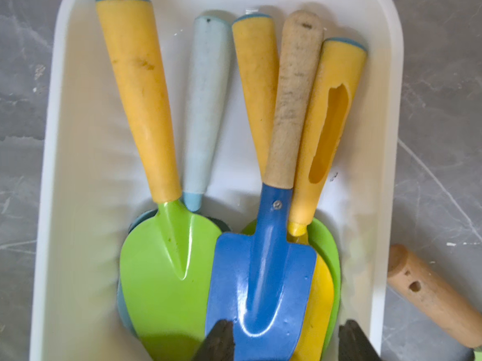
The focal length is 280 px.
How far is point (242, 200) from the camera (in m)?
0.195
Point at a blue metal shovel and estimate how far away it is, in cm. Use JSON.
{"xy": [263, 269], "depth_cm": 16.3}
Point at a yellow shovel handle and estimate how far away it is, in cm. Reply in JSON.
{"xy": [126, 12], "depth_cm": 13.2}
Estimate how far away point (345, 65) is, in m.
0.151
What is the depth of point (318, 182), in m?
0.167
